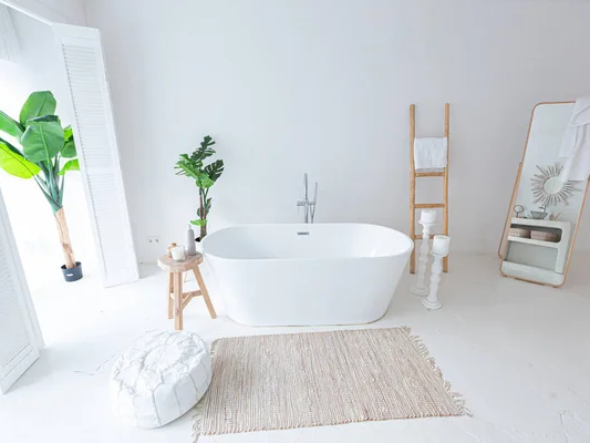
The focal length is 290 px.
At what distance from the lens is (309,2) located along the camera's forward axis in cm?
235

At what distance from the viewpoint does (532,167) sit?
2459 mm

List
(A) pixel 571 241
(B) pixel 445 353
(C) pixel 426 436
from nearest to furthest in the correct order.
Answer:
(C) pixel 426 436, (B) pixel 445 353, (A) pixel 571 241

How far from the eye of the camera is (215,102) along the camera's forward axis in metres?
2.54

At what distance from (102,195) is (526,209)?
354 centimetres

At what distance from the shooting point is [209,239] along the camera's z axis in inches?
84.1

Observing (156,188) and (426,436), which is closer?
(426,436)

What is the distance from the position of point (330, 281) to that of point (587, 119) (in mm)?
2237

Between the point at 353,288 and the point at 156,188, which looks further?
the point at 156,188

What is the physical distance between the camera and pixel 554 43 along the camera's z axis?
2501 millimetres

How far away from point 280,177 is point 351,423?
1.96 metres

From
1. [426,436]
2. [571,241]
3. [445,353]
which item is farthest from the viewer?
[571,241]

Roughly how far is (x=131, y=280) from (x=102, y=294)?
0.24 m

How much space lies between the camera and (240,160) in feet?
8.77

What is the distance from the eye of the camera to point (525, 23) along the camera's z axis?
245 cm

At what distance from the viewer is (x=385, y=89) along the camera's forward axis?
256cm

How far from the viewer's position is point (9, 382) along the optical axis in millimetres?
1512

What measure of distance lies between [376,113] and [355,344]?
1.93 m

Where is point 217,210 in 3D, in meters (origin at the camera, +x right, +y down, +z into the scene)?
(-0.74, -0.10, 2.79)

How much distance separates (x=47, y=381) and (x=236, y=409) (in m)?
1.08

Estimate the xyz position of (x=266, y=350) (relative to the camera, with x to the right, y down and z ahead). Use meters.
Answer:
(-0.17, 0.78, 1.76)

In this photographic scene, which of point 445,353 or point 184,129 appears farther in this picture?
point 184,129

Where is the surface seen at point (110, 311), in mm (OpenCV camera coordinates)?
(-1383, 675, 2163)
